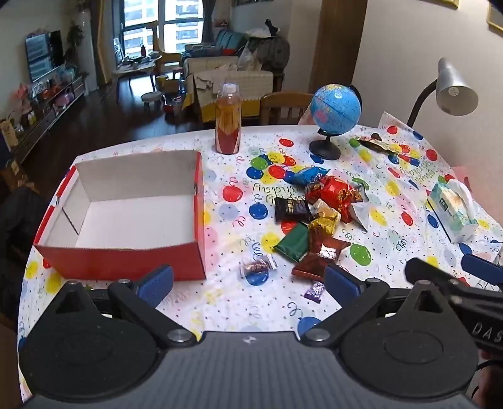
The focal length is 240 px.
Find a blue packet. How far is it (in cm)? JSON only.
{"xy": [310, 175], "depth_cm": 50.2}
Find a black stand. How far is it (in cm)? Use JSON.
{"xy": [325, 149], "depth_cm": 64.4}
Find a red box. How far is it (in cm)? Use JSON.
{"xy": [124, 216], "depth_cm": 44.1}
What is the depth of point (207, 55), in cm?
243.1
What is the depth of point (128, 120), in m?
2.391
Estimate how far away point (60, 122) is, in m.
2.412
